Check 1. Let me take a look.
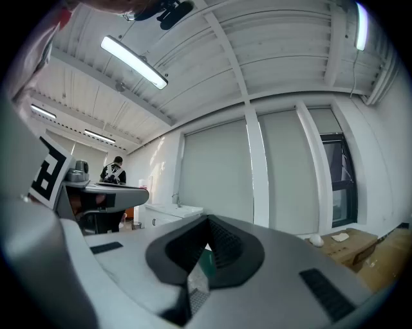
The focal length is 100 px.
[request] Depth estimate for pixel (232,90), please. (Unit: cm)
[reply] 156 cm
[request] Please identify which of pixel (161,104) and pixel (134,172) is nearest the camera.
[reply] Pixel (161,104)
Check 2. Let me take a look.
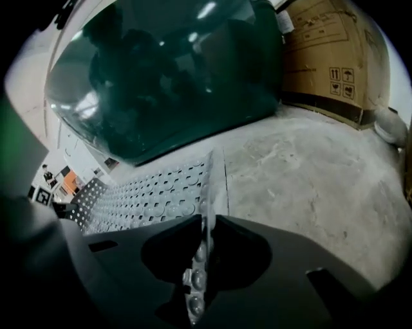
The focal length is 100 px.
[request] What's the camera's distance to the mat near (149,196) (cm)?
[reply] 18 cm
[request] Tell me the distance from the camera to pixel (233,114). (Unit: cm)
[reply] 27 cm
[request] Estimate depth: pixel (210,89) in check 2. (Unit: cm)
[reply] 21 cm
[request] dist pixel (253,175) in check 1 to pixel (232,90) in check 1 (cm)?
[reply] 161 cm
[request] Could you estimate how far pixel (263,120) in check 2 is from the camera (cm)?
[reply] 30 cm
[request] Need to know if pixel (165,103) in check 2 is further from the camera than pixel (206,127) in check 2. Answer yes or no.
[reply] No
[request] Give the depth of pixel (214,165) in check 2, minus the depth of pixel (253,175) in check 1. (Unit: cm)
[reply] -115 cm
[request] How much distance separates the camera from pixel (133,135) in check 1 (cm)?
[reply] 300 cm
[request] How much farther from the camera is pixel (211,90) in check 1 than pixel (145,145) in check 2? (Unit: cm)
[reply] 129 cm
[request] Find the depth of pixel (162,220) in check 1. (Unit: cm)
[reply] 131 cm
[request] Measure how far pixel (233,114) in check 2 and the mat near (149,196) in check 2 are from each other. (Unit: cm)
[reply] 31 cm
